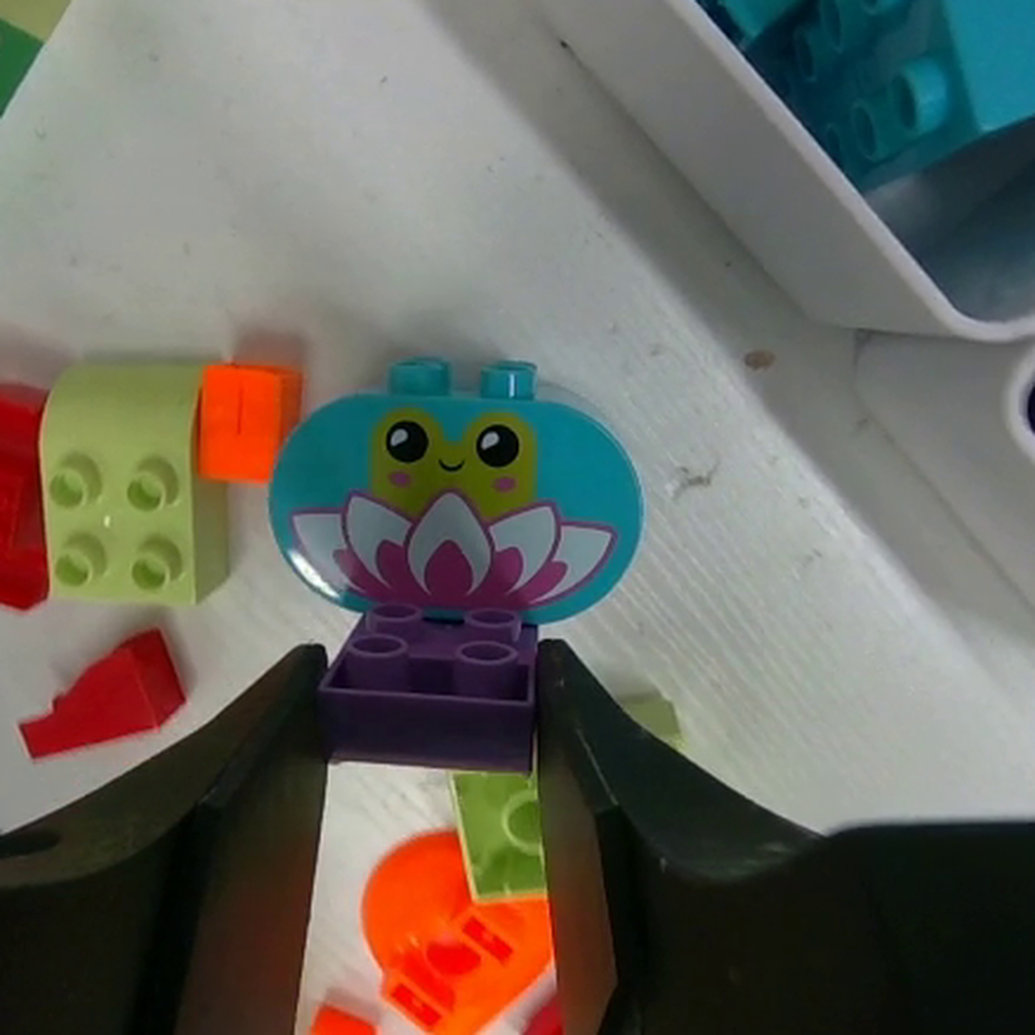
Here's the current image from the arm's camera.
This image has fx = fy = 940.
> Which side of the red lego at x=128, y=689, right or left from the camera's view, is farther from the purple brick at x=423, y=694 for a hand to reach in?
Left.
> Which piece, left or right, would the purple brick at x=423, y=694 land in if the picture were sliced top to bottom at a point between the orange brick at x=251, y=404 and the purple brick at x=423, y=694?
Right.
